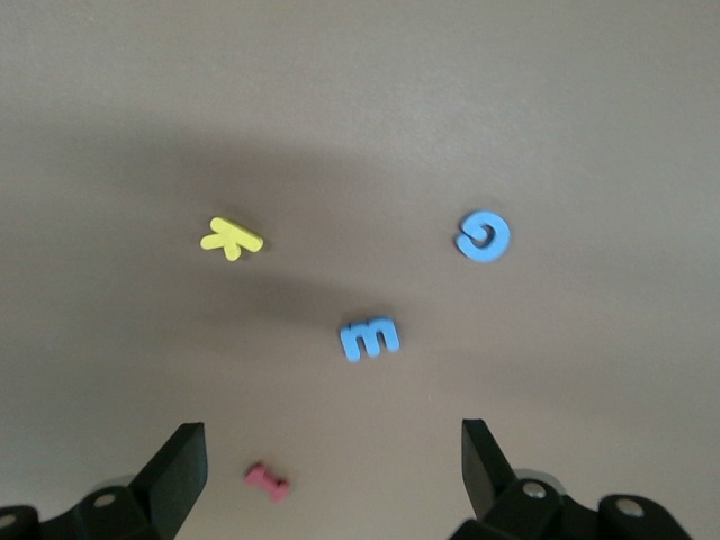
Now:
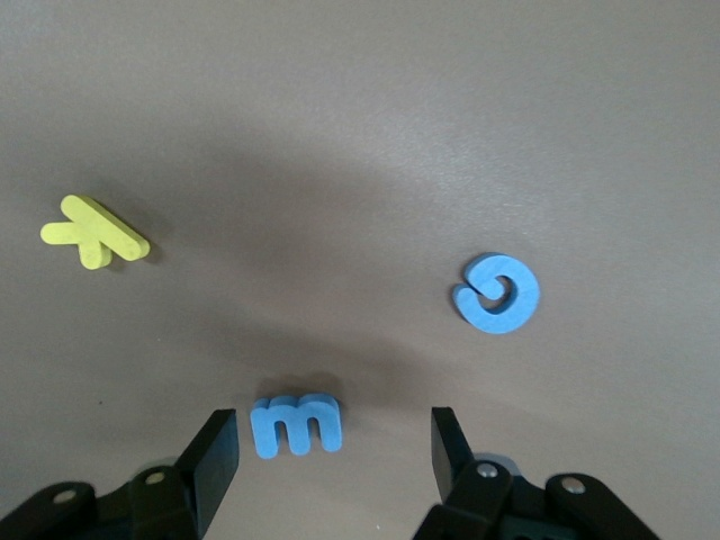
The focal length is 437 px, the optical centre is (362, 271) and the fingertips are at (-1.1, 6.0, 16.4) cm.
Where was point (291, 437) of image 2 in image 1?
[367, 345]
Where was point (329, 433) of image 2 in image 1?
[390, 340]
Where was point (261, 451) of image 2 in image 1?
[350, 357]
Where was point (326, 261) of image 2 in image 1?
[373, 233]
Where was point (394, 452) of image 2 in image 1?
[432, 347]
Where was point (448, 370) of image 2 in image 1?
[459, 290]
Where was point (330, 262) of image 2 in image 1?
[375, 233]
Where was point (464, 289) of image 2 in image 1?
[461, 236]
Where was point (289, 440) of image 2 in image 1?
[366, 348]
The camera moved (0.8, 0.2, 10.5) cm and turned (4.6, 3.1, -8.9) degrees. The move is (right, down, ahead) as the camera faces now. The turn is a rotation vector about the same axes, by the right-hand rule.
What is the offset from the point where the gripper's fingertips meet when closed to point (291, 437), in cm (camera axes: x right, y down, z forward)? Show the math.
Match in image 1: (367, 345)
Lens distortion: small
Without the rotation = (367, 345) rotated by (-4.6, -3.1, 8.9) degrees = (329, 380)
Disparity in y = 380 − 437 = -57 px
Pixels from centre = 380 − 271 = 109 px
Depth = (focal length × move down − pixels from centre × move ahead) / disparity = (437 × 0.2 − 109 × 10.5) / (-57) = (87.4 − 1144.5) / (-57) = -1057.1 / (-57) = 18.5 cm
Right of the camera = (x − centre x) × depth / focal length = (291 − 362) × 18.5 / 437 = -3.0 cm
Down from the camera = (y − centre y) × depth / focal length = (437 − 271) × 18.5 / 437 = 7.0 cm
Offset = (right, down, depth) − fingertips = (-3.0, 7.0, 18.5) − (-1.1, 6.0, 16.4) = (-1.9, 1.0, 2.1) cm
Is that point where the fingertips would close? no
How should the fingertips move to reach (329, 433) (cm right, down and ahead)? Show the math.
Match in image 1: (390, 340)
Lens distortion: small
Without the rotation = (390, 340) rotated by (-4.6, -3.1, 8.9) degrees = (353, 378)
Disparity in y = 378 − 433 = -55 px
Pixels from centre = 378 − 271 = 107 px
Depth = (focal length × move down − pixels from centre × move ahead) / disparity = (437 × 0.2 − 107 × 10.5) / (-55) = (87.4 − 1123.5) / (-55) = -1036.1 / (-55) = 18.8 cm
Right of the camera = (x − centre x) × depth / focal length = (329 − 362) × 18.8 / 437 = -1.4 cm
Down from the camera = (y − centre y) × depth / focal length = (433 − 271) × 18.8 / 437 = 7.0 cm
Offset = (right, down, depth) − fingertips = (-1.4, 7.0, 18.8) − (-1.1, 6.0, 16.4) = (-0.3, 1.0, 2.4) cm
Is that point where the fingertips would close? no
